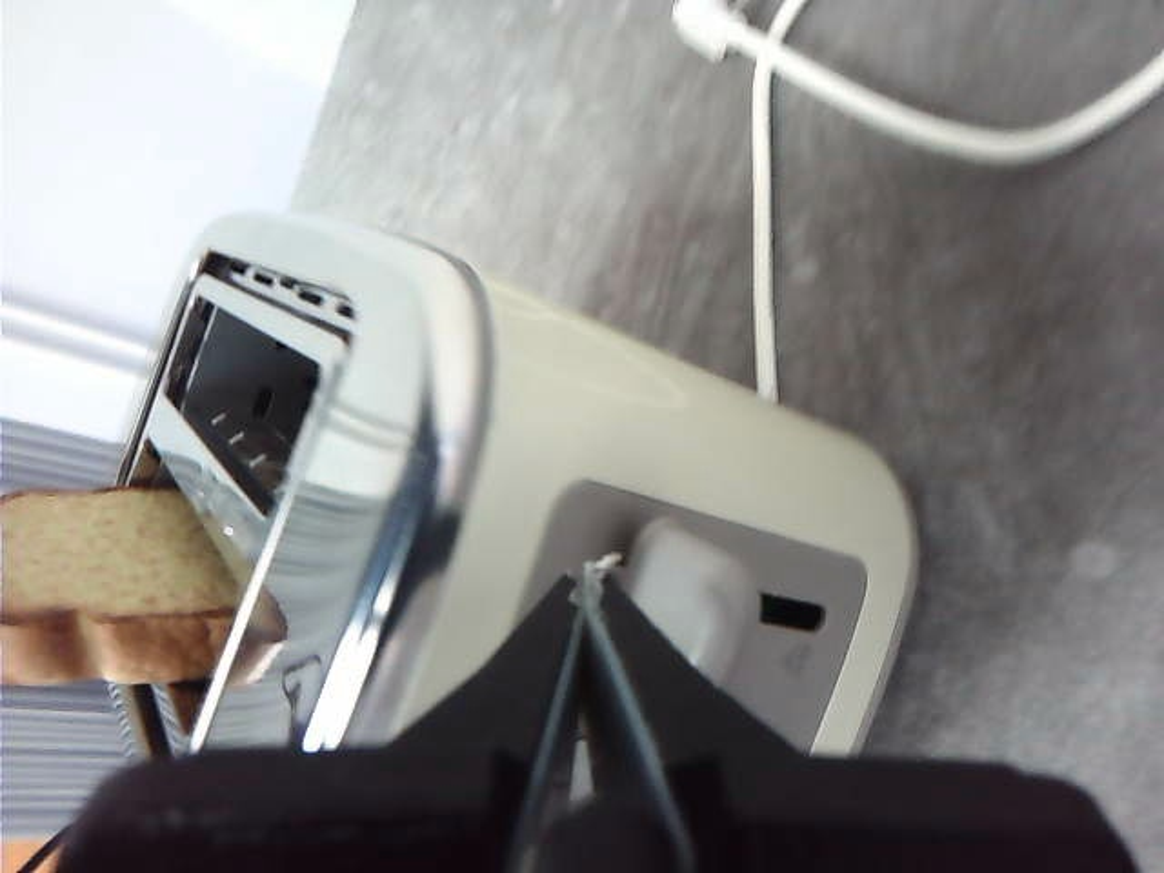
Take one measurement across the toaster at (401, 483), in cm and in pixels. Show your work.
Physical span: about 25.4 cm
Edges: (131, 484), (897, 482)
Span in pixels = sqrt((897 - 131)^2 + (484 - 482)^2) = 766 px
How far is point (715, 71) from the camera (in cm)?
39.4
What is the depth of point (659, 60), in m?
0.432
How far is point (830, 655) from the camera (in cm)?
21.9
